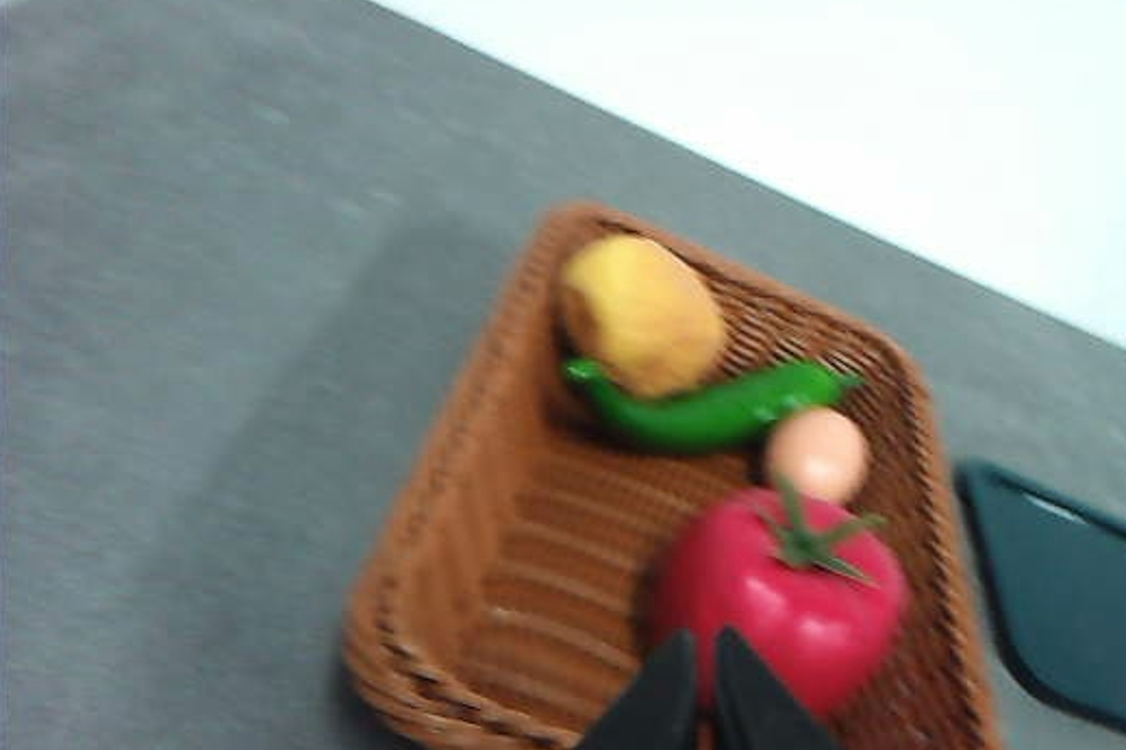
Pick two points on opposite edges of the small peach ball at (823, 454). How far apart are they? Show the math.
True size ≈ 4.6 cm
Opposite edges: (769, 436), (868, 469)
Size in the image = √((868 - 769)² + (469 - 436)²) = 104 px
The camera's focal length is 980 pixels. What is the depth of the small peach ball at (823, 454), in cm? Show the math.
Distance = focal length × true size / size in the image = 980 × 4.6 / 104 = 43.3 cm
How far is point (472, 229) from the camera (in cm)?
51.8
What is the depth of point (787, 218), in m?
0.727
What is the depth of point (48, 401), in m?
0.321
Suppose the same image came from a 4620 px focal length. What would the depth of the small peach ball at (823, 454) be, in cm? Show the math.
Distance = focal length × true size / size in the image = 4620 × 4.6 / 104 = 204.3 cm
